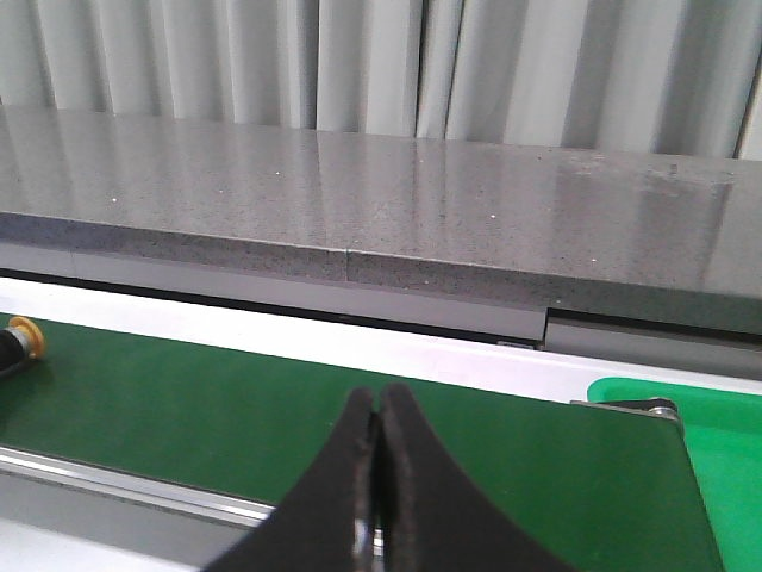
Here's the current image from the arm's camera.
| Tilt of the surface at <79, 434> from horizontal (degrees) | 1 deg |
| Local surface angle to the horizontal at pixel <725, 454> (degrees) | 1 deg |
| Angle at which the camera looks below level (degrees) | 26 deg |
